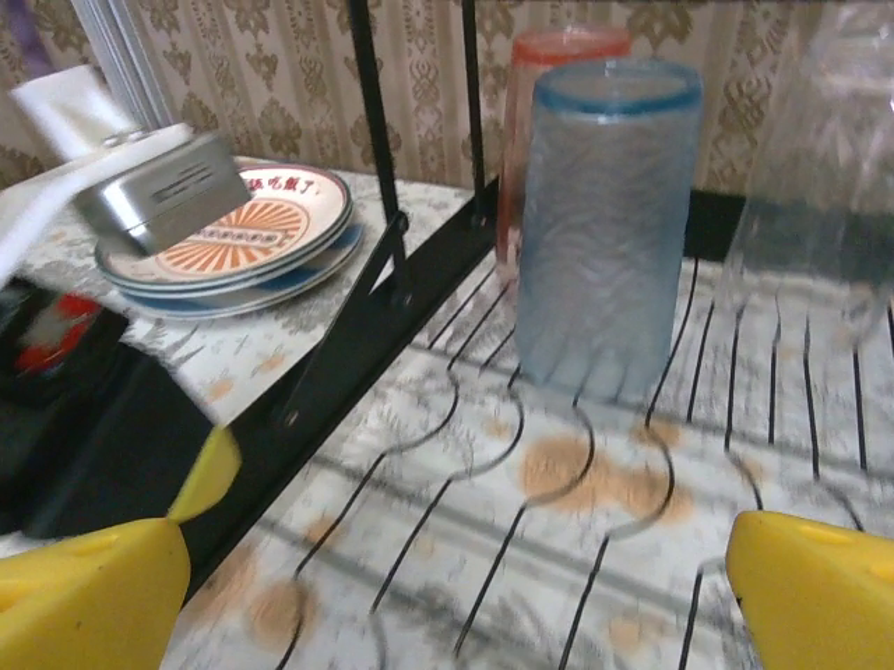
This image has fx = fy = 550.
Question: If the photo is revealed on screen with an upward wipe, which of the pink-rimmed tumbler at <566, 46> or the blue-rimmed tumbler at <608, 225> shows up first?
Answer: The blue-rimmed tumbler.

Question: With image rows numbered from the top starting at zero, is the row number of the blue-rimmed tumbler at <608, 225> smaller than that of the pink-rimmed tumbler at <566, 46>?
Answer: No.

